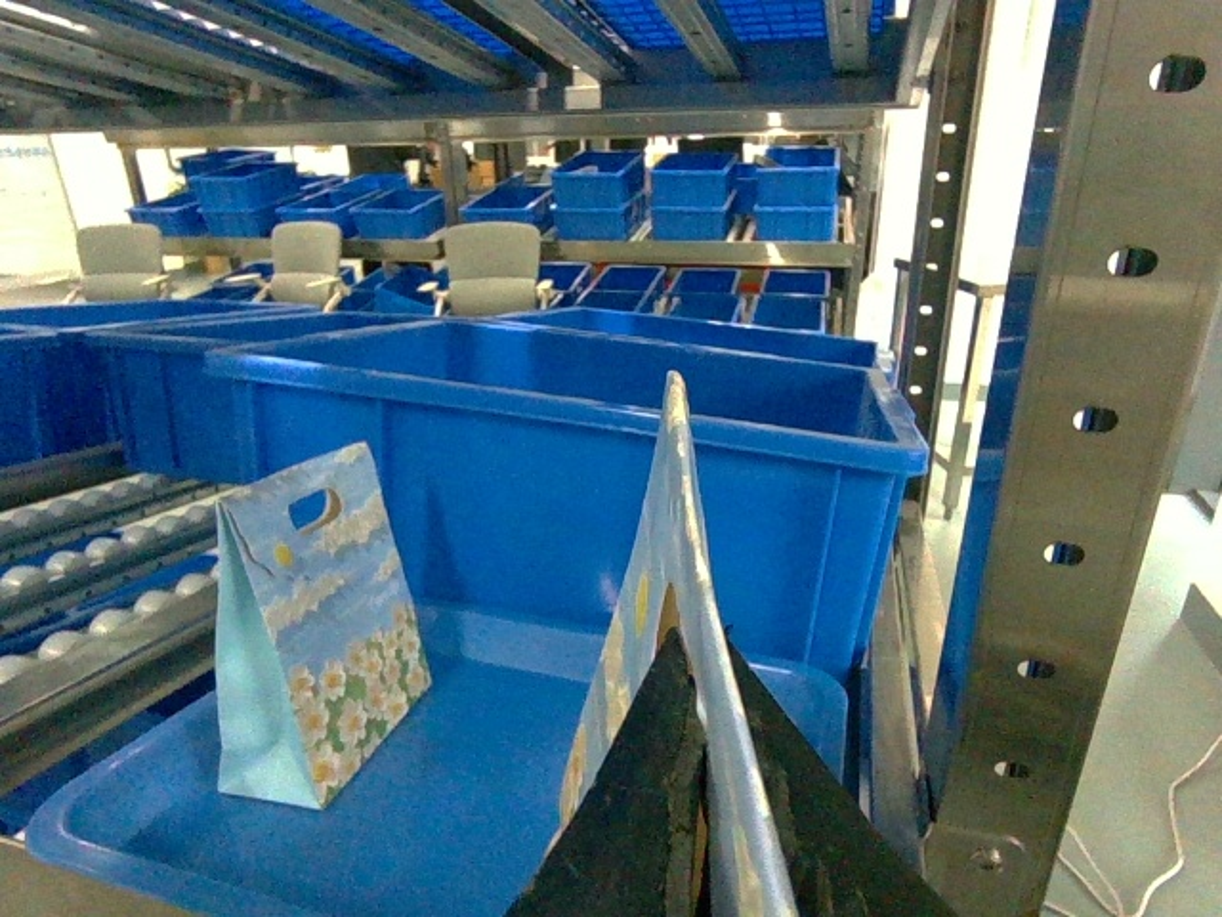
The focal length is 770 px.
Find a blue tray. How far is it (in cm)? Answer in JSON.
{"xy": [443, 826], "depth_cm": 36.0}
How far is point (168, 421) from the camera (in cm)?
88.1
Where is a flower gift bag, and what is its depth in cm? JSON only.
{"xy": [319, 654], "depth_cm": 37.2}
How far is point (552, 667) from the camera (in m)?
0.490
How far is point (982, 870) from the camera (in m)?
0.326
